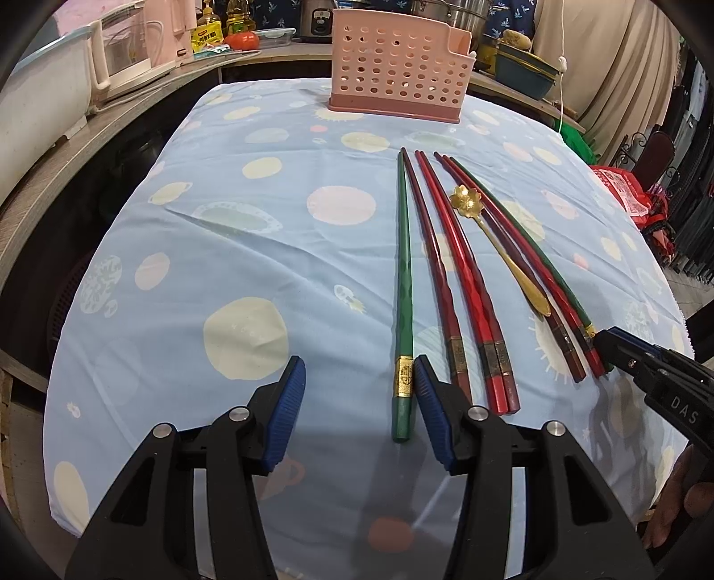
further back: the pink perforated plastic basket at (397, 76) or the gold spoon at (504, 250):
pink perforated plastic basket
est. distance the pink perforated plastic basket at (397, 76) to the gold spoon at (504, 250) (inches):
10.1
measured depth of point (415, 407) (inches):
4.6
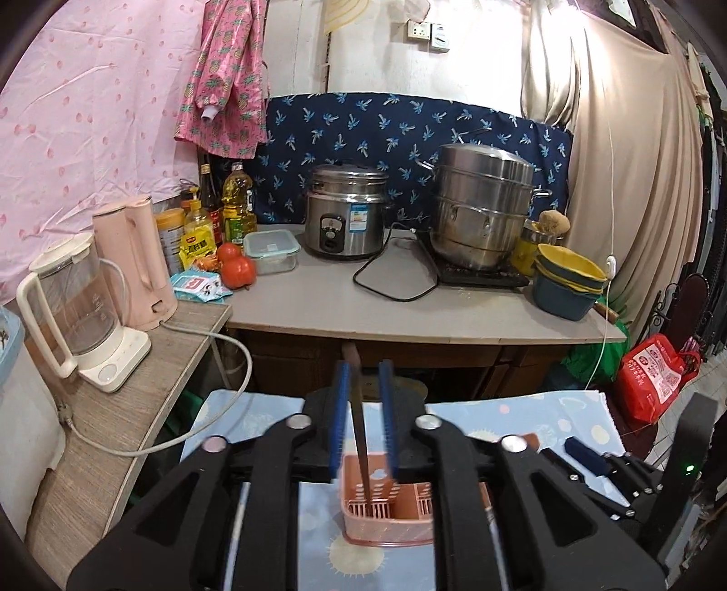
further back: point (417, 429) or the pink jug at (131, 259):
pink jug at (131, 259)
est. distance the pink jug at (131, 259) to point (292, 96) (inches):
30.7
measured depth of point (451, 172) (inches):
24.6
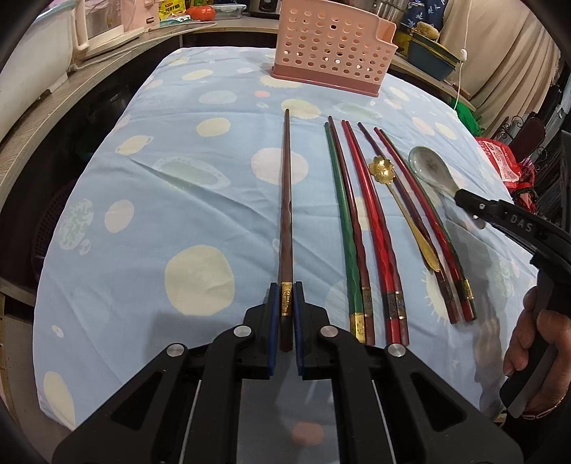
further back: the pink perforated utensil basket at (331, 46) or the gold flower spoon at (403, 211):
pink perforated utensil basket
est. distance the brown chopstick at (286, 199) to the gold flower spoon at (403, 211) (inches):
4.2
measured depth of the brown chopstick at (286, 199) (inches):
6.4
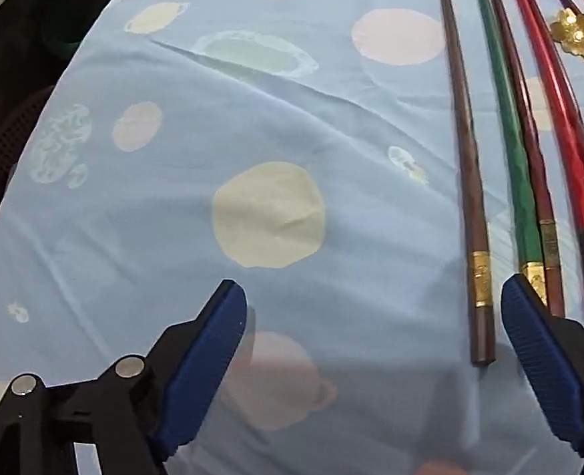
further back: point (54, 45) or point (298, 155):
point (54, 45)
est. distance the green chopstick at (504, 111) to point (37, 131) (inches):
10.2
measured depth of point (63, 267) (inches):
6.7
